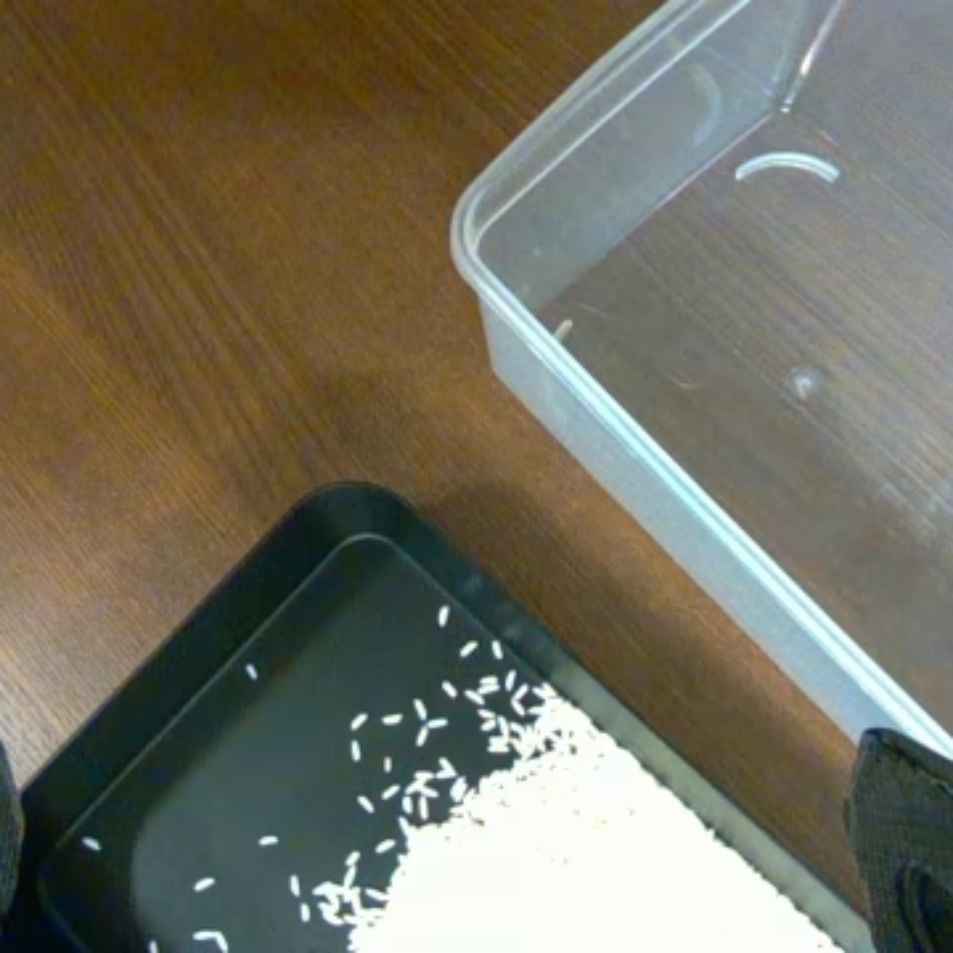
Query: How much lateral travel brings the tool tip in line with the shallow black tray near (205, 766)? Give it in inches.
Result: Best guess: 3.1 in to the left.
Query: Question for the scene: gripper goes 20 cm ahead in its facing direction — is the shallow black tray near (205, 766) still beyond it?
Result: no
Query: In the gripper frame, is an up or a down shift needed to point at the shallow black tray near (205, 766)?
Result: It's down.
